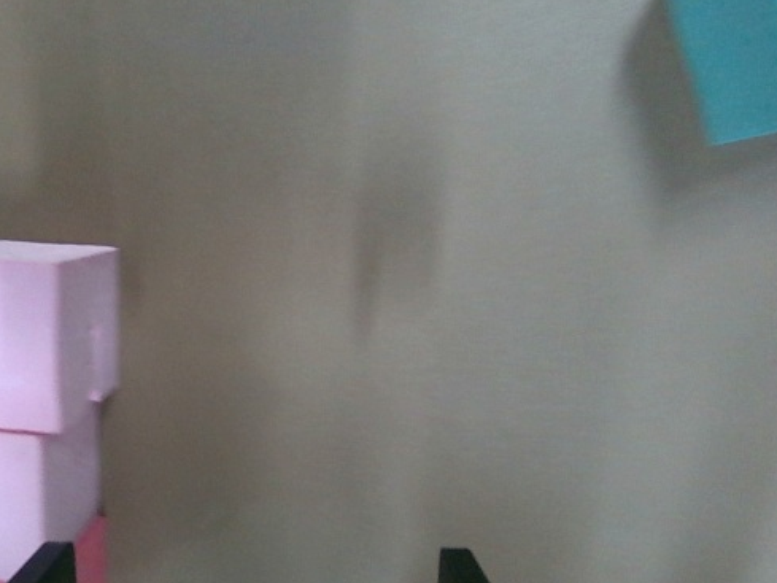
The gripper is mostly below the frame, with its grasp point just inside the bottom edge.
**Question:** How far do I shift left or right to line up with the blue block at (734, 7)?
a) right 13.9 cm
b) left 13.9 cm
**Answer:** a

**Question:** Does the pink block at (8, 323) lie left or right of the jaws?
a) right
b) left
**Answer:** b

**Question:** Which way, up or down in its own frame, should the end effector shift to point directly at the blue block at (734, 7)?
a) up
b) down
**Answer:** a

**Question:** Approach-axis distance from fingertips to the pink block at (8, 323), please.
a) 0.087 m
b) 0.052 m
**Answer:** b

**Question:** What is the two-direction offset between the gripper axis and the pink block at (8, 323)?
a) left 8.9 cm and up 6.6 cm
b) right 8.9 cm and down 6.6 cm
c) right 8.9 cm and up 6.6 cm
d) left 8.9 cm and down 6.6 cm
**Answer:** a

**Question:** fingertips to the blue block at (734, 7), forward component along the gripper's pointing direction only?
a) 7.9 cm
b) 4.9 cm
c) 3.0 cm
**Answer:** c

